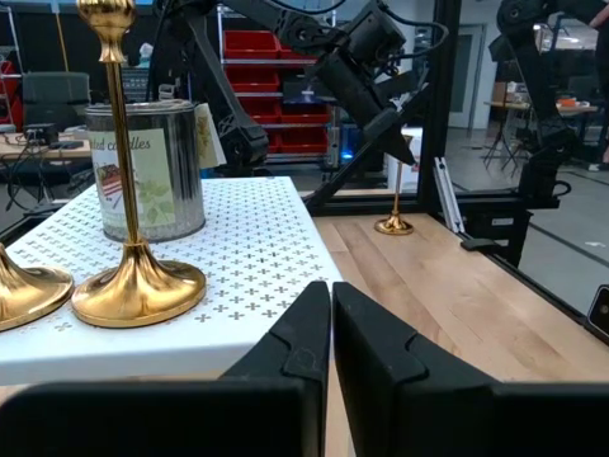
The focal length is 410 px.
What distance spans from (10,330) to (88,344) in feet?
0.135

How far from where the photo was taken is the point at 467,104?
4781 mm

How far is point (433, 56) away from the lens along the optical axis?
715 millimetres

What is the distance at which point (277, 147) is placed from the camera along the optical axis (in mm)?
3979

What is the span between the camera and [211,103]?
712mm

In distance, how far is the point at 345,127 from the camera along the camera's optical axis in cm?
361.5

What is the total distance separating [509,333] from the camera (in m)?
0.428

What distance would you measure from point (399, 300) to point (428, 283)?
2.47 inches

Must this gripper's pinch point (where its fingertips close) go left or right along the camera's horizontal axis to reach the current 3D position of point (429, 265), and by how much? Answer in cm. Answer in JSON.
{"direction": "right", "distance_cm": 16.7}

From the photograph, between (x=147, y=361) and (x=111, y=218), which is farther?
(x=111, y=218)

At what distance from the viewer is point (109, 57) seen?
6.80 inches

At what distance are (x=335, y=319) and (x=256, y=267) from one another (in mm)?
162

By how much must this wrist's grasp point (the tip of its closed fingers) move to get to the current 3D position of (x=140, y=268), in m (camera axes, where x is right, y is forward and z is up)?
(-0.087, 0.088, 0.001)

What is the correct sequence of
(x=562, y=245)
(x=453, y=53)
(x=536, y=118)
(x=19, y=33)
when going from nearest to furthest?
(x=453, y=53) → (x=536, y=118) → (x=562, y=245) → (x=19, y=33)

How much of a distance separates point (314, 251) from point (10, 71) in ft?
15.073

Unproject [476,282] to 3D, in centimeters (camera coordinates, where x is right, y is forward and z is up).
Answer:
(22.2, 53.5, -7.0)

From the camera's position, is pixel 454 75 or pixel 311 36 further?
pixel 454 75

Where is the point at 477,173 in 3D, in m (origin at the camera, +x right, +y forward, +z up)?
(1.463, 3.507, 0.467)

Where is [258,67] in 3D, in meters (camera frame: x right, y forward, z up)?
(-0.435, 3.833, 1.499)

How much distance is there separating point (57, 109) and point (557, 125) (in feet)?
9.507

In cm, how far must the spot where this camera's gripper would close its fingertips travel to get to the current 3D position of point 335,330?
1.7

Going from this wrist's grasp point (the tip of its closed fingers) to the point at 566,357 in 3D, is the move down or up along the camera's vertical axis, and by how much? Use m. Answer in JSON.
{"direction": "down", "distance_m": 0.102}

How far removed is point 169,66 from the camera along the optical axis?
4.252 meters

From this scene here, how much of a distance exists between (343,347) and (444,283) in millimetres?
476

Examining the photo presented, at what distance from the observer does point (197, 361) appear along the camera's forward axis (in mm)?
175

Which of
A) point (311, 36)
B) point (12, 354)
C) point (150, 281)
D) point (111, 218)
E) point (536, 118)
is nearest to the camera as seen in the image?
point (12, 354)

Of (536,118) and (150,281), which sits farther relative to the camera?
(536,118)
